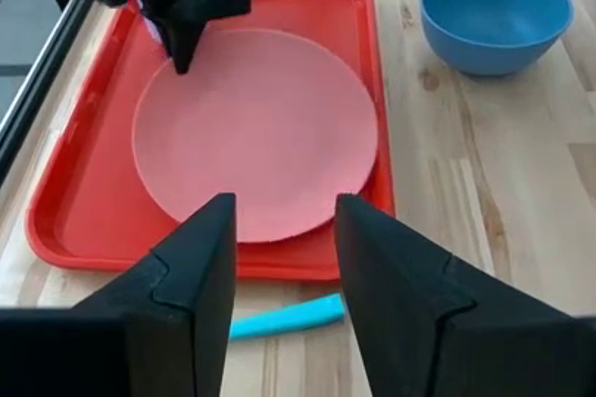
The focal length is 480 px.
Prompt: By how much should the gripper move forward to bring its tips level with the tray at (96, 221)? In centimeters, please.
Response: 32.1 cm.

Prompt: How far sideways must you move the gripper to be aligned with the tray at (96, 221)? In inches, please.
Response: 6.4 in to the left.

